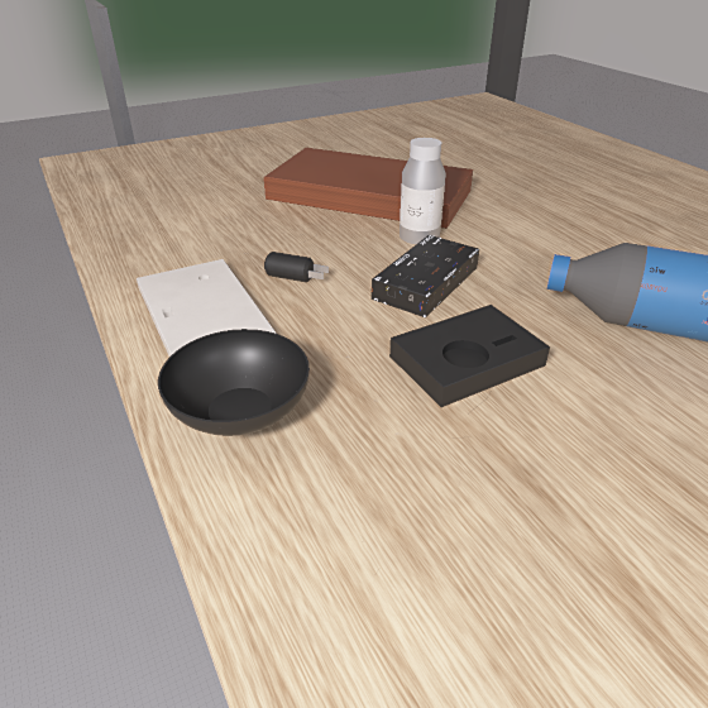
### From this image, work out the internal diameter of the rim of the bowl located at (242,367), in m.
0.096

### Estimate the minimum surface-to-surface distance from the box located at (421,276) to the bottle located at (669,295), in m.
0.073

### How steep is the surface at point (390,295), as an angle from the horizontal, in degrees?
90

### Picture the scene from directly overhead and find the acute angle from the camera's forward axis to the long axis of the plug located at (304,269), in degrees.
71

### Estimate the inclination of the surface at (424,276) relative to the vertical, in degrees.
90

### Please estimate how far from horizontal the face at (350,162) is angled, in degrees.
0

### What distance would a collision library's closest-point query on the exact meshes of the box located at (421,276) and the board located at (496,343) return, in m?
0.031

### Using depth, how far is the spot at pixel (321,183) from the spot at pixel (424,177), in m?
0.147

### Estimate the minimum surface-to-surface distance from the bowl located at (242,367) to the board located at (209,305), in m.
0.014

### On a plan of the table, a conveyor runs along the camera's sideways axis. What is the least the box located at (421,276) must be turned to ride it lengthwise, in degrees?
56

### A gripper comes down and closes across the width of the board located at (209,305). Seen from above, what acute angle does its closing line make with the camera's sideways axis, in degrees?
27

